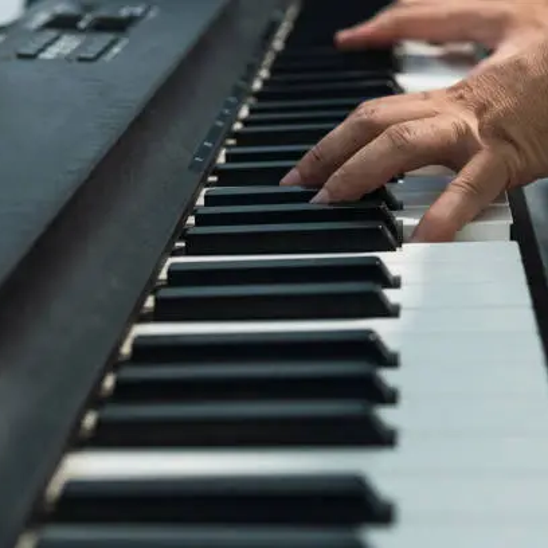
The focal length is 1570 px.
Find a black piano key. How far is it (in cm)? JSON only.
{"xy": [226, 501], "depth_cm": 43.4}
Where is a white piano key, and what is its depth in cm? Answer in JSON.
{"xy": [375, 468], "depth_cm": 44.2}
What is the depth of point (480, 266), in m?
0.535
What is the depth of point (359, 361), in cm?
48.2
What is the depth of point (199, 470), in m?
0.447
